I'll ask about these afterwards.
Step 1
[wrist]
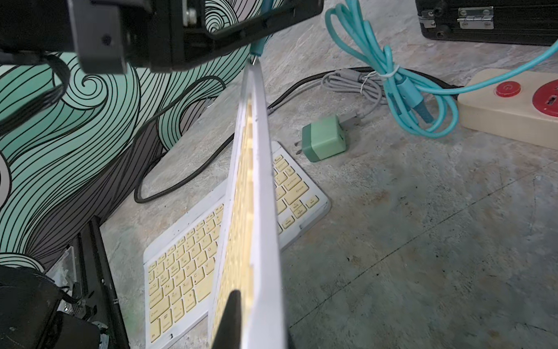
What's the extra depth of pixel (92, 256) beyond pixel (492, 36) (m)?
0.152 metres
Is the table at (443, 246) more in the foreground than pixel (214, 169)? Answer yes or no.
yes
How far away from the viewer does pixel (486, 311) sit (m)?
0.200 metres
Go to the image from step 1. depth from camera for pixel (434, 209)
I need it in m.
0.251 metres
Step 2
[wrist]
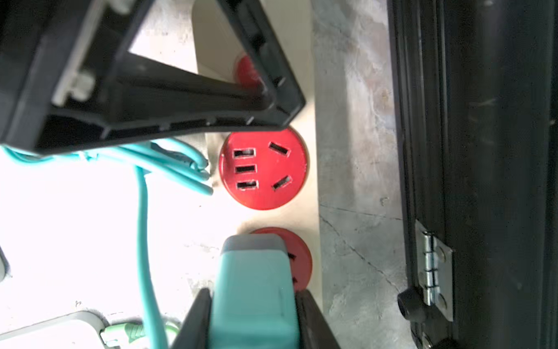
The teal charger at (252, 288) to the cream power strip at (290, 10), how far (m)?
0.092 metres
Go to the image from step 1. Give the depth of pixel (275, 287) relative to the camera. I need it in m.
0.063 metres
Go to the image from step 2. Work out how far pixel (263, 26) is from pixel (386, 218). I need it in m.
0.128 metres
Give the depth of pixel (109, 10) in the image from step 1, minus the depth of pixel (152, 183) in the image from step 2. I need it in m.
-0.068 metres
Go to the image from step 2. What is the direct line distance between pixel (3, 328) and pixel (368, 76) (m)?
0.248 metres
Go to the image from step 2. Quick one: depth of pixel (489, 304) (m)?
0.108 metres
